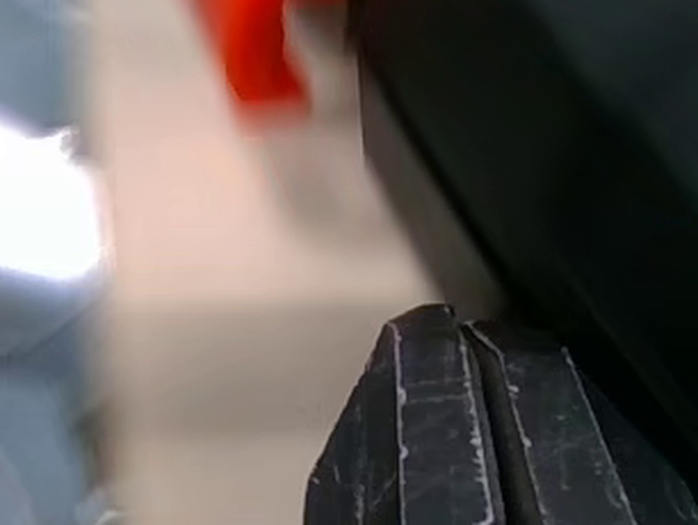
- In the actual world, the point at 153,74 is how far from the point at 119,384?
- Approximately 6 cm
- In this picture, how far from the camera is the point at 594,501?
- Approximately 6 cm
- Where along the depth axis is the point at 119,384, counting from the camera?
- Approximately 13 cm
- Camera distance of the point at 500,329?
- Approximately 8 cm
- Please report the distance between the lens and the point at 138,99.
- Approximately 16 cm
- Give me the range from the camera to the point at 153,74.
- Approximately 16 cm
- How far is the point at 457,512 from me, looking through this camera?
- Approximately 6 cm
